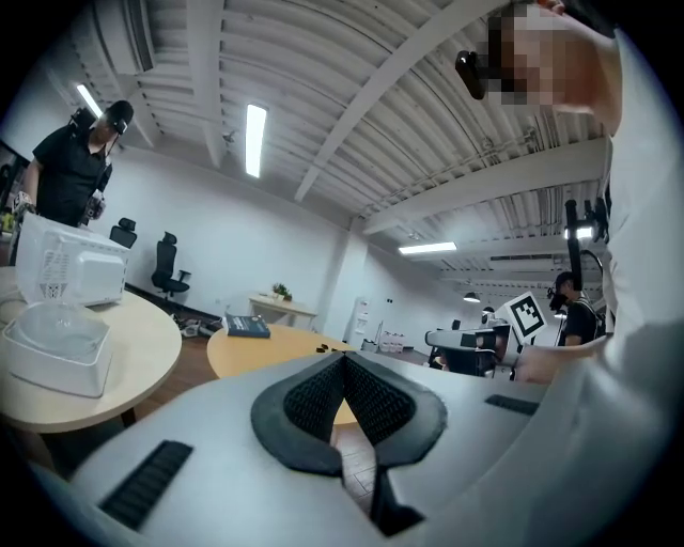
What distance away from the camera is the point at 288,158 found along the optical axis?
7.538ft

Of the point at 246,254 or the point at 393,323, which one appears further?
the point at 393,323

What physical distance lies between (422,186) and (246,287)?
11.313 feet

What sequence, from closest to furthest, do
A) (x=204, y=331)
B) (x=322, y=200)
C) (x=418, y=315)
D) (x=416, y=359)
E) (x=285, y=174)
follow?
(x=204, y=331)
(x=285, y=174)
(x=322, y=200)
(x=416, y=359)
(x=418, y=315)

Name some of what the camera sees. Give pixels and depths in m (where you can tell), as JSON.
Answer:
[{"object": "ribbed ceiling", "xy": [353, 96]}, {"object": "white wall", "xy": [246, 230], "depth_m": 2.665}]

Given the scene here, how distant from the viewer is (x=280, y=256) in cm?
300.0

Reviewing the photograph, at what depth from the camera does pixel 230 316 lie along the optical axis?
2.693ft

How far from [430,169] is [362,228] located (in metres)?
2.022

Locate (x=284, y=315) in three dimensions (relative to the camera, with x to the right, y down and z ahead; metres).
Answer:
(-1.182, 0.831, 3.033)

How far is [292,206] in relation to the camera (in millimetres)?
3053

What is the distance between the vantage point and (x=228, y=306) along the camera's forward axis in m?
2.546

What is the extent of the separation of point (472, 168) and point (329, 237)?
111.73 inches

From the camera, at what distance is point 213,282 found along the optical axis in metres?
2.413

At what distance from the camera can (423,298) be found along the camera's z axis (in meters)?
5.130

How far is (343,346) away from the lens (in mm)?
1175

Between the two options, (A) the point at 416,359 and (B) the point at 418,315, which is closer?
(A) the point at 416,359

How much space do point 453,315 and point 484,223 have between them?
5.208m

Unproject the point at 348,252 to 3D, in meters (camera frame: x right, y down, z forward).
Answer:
(0.097, -0.464, 3.487)
